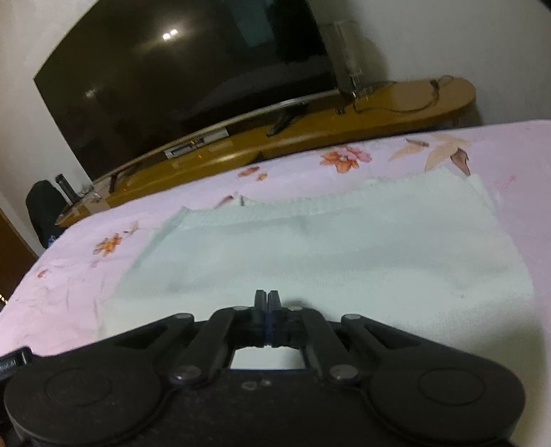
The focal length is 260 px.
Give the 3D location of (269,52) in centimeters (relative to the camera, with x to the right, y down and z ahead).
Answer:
(-1.4, -49.9, 65.1)

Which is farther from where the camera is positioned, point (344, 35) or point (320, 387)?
point (344, 35)

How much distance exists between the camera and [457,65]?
688mm

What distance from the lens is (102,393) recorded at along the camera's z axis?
0.039m

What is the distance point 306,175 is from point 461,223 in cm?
19.8

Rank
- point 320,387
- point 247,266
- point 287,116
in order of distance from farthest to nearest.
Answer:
1. point 287,116
2. point 247,266
3. point 320,387

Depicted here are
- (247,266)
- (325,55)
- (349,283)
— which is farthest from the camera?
(325,55)

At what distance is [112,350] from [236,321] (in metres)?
0.052

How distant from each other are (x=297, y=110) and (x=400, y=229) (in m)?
0.692

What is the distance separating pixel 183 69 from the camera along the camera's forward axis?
711 mm

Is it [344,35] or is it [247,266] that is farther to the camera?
[344,35]

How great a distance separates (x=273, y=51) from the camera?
0.650 m

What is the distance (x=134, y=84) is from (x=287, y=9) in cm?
57.3

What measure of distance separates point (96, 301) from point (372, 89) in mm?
958

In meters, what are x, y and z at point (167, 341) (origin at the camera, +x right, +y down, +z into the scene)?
(-0.033, 0.036, 0.070)

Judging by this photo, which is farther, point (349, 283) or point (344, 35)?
point (344, 35)

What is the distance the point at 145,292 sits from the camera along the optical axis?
0.256 m

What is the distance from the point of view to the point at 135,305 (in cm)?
24.5

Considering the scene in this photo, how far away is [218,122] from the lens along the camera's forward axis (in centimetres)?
82.8

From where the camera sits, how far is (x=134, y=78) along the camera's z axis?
730mm

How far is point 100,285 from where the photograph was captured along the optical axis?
29.9 centimetres

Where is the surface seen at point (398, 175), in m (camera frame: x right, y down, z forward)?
(0.137, -0.053, 0.267)

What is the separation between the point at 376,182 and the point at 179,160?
805mm
